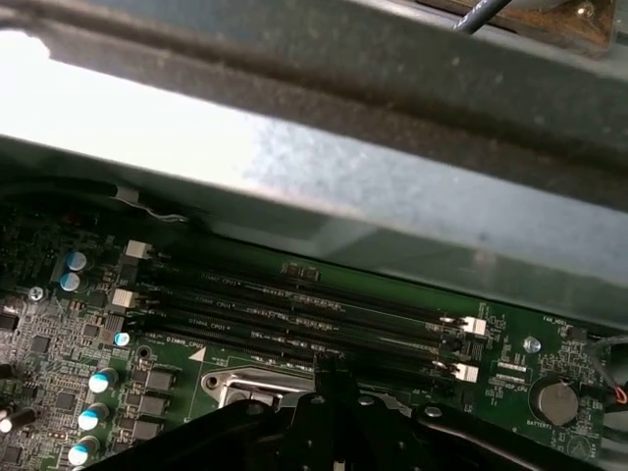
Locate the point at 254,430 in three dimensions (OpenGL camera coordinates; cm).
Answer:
(-1.5, -4.9, -10.1)

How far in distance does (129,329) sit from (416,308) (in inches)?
5.03

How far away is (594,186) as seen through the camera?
35 mm

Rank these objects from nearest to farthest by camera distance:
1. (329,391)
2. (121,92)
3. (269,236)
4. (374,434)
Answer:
(121,92)
(374,434)
(329,391)
(269,236)

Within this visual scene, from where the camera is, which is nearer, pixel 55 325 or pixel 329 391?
pixel 329 391

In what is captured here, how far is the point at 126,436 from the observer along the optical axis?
6.58 inches

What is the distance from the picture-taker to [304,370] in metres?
0.178

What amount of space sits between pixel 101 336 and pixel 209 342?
0.047 meters

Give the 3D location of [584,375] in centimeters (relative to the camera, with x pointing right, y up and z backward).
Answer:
(13.6, -6.6, -19.3)

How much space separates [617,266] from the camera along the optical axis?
3.5cm

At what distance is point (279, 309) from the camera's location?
178 millimetres

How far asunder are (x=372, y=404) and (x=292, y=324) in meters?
0.071

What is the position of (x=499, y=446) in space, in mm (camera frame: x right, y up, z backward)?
(42, -45, -85)

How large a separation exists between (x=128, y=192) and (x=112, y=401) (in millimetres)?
97

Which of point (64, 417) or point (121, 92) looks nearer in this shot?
point (121, 92)

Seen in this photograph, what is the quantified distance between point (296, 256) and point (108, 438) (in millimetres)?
114

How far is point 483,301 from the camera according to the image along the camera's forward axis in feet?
0.614

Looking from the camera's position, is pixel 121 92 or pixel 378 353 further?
pixel 378 353

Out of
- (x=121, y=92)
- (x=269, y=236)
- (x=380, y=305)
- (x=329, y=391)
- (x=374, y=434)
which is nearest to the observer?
(x=121, y=92)

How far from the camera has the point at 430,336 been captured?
0.600 ft

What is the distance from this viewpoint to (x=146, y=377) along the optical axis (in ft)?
0.560

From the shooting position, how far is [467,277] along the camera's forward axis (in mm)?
144

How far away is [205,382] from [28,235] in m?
0.103
